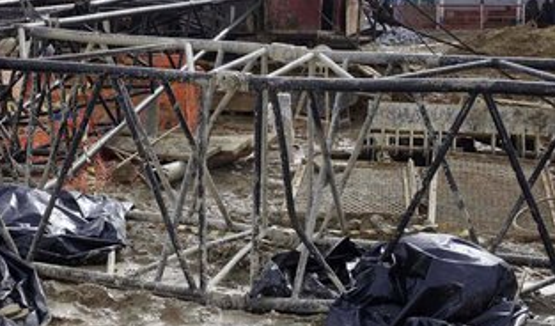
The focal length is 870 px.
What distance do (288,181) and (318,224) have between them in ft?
6.99

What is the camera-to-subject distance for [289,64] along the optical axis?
18.6 ft

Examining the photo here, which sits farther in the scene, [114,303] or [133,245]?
[133,245]

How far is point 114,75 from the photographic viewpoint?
196 inches

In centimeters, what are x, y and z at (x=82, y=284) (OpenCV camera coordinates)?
(-124, 77, 556)

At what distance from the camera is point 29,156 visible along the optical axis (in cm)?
700

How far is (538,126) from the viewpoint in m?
9.05

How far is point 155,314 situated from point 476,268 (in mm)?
1913

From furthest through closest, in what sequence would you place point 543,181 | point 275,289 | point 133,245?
point 543,181
point 133,245
point 275,289

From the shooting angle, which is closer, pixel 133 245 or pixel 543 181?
pixel 133 245

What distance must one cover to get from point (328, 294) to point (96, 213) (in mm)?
2094

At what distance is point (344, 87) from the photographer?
4.64 metres

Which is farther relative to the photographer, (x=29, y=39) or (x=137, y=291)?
(x=29, y=39)

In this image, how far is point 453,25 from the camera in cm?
3232

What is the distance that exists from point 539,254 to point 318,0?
7.38 metres

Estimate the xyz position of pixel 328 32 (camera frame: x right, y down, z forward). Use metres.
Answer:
(0.79, -1.99, 13.26)

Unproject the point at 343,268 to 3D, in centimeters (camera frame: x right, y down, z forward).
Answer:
(41, 67, 559)

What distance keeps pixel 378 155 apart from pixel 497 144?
175 cm

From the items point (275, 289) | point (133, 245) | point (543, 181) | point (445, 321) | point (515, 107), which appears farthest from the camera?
point (515, 107)

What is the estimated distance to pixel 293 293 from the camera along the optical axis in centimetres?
521

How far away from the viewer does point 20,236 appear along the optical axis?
5848 millimetres

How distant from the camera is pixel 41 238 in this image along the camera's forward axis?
5.78 meters

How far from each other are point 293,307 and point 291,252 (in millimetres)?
595
